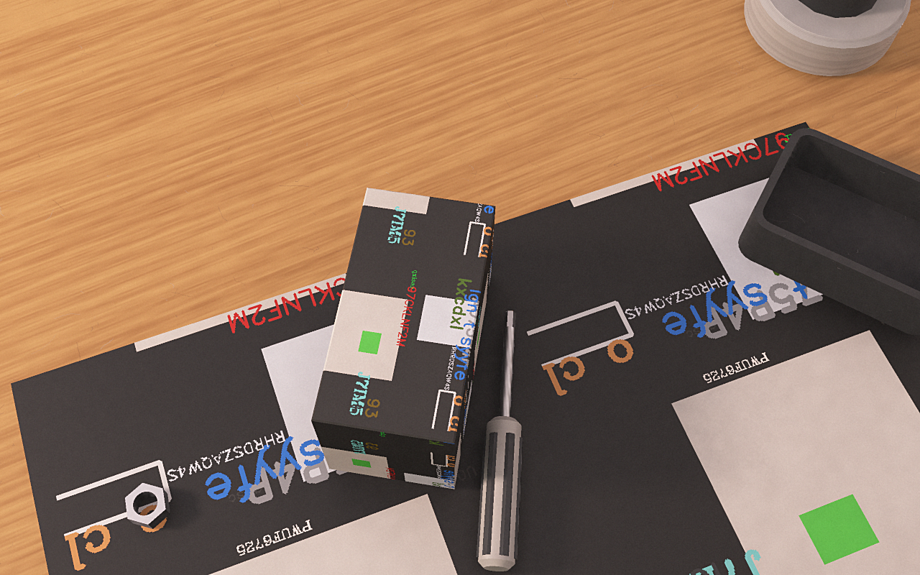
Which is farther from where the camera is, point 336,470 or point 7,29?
point 7,29

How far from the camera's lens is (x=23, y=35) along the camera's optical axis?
2.209 feet

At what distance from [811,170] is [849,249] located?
54mm

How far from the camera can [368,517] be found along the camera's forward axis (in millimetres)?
534

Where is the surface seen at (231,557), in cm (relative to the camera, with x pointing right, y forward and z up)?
(-11.6, 52.4, -13.7)

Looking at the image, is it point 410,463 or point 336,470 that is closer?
point 410,463

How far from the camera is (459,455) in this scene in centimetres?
54.0

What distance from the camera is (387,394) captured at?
0.480 metres

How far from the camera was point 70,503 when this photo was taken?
0.536 metres

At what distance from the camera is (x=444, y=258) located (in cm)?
51.2

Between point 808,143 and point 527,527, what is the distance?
0.909 feet

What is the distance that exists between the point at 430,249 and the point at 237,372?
13.8cm

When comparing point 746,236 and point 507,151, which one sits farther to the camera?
point 507,151

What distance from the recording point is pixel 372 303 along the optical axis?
1.643ft

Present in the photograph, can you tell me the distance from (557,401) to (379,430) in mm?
127

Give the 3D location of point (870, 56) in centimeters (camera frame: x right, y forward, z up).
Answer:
(25.7, 64.7, 14.5)

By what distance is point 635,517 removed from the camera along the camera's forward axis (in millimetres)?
534

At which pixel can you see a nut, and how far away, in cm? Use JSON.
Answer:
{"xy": [139, 497], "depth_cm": 53.2}
